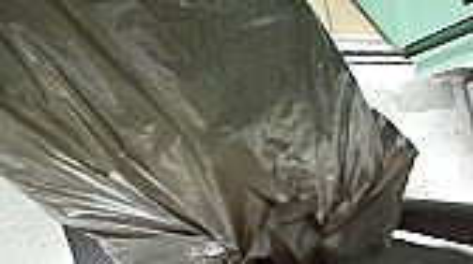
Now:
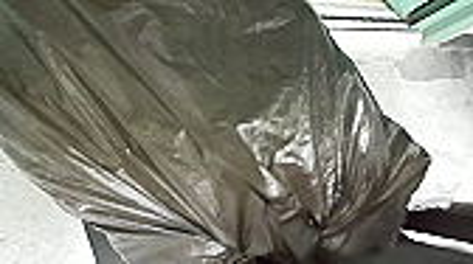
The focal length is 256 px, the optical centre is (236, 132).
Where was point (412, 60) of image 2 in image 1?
[407, 91]
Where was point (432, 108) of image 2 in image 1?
[423, 136]
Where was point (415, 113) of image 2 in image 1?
hidden
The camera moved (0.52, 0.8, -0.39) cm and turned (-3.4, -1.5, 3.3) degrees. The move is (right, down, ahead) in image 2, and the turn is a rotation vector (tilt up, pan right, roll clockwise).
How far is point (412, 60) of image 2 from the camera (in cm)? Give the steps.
In image 1: (407, 91)
Lens distortion: small
Without the rotation = (407, 91) rotated by (3.4, 1.5, -3.3) degrees = (416, 64)
Disparity in x = 416 - 412 = 4 px, too small to triangulate
Estimated depth ≈ 99.5 cm
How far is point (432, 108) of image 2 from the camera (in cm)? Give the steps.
In image 1: (423, 136)
Lens distortion: small
Without the rotation = (423, 136) rotated by (3.4, 1.5, -3.3) degrees = (433, 110)
Disparity in y = 110 - 108 = 2 px, too small to triangulate
Estimated depth ≈ 100.6 cm
